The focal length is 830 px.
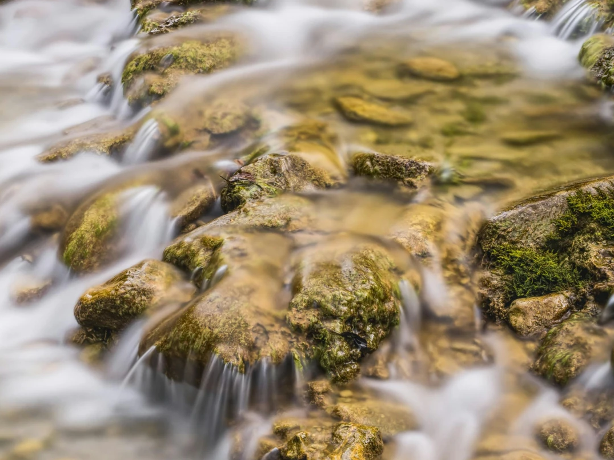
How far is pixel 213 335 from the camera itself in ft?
14.6

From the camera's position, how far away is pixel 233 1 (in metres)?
8.70

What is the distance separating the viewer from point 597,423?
14.3 ft

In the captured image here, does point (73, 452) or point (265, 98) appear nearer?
point (73, 452)

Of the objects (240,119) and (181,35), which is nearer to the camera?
(240,119)

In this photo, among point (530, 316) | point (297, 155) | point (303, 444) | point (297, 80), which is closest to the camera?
point (303, 444)

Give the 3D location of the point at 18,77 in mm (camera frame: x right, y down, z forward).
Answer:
(-2952, -1565, 8267)

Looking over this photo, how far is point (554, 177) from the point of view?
19.5 ft

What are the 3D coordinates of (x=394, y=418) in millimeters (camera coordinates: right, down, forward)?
(459, 1002, 4440)

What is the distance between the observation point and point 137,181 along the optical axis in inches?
239

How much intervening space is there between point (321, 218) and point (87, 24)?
16.1 feet

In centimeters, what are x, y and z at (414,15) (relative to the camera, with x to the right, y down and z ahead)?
(103, -211, 854)

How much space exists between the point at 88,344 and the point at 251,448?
1406 millimetres

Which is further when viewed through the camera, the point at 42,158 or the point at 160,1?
the point at 160,1

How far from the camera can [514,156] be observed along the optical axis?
621cm

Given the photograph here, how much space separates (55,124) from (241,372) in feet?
13.0

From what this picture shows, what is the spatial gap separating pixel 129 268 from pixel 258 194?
1075 mm

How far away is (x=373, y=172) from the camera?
6.00 metres

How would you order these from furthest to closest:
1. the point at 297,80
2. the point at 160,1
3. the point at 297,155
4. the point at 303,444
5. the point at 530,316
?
the point at 160,1
the point at 297,80
the point at 297,155
the point at 530,316
the point at 303,444

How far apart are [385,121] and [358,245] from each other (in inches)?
71.4

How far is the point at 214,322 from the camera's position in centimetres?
449

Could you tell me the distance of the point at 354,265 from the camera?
16.0 feet

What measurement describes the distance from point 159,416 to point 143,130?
279cm
